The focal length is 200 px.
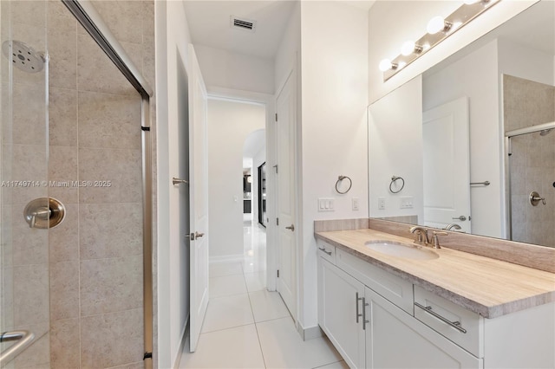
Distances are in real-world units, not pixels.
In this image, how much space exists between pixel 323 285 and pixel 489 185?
3.99ft

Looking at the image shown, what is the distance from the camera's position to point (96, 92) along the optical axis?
1.17 m

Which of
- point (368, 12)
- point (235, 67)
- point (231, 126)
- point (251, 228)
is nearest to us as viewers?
point (368, 12)

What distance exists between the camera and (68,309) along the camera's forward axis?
1135mm

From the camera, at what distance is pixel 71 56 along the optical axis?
3.76 ft

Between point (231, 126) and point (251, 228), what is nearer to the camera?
point (231, 126)

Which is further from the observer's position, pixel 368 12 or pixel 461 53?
pixel 368 12

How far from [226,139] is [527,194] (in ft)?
10.8

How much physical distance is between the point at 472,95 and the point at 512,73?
168 mm

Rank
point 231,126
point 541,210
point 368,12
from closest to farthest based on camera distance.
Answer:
point 541,210 → point 368,12 → point 231,126

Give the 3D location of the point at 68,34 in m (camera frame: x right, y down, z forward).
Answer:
(-1.19, -0.85, 1.14)

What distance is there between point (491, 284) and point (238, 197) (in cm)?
310

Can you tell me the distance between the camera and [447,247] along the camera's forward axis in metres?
1.24

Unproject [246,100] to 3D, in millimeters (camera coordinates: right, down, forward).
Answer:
(-364, -1000, 2389)

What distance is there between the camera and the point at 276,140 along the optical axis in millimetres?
2379

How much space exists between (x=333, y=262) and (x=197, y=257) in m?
1.06

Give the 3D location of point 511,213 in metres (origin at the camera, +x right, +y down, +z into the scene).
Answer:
(1.15, 0.14, 1.00)

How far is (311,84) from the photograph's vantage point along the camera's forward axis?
1.66 m

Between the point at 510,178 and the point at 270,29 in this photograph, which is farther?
the point at 270,29

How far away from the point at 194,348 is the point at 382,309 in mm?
1393

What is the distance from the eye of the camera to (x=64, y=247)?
3.68 feet

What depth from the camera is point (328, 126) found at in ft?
5.61

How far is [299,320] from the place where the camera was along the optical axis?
5.56 ft
